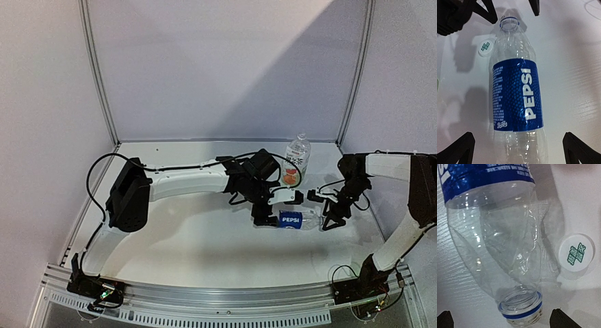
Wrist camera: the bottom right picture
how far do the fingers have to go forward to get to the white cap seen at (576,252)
3.3 cm.
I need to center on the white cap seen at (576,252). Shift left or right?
Right.
